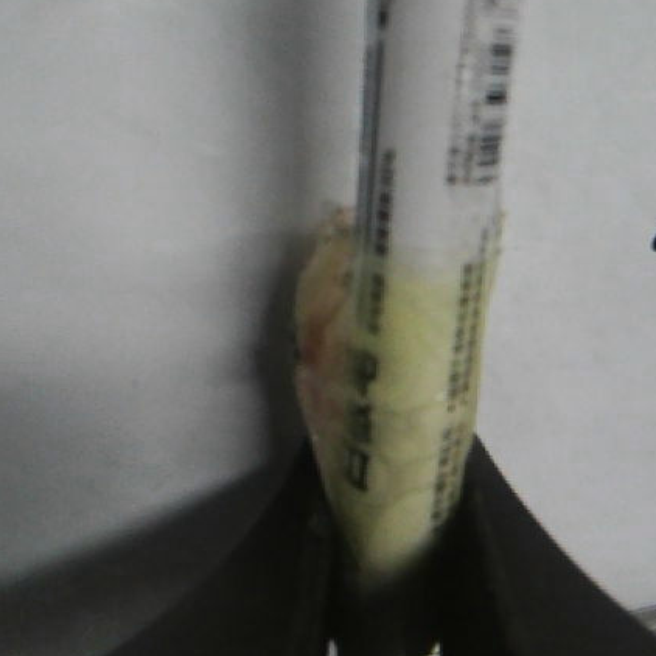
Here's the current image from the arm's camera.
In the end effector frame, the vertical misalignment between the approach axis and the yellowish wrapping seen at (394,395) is 28 mm up.
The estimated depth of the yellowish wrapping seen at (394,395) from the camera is 87 mm.
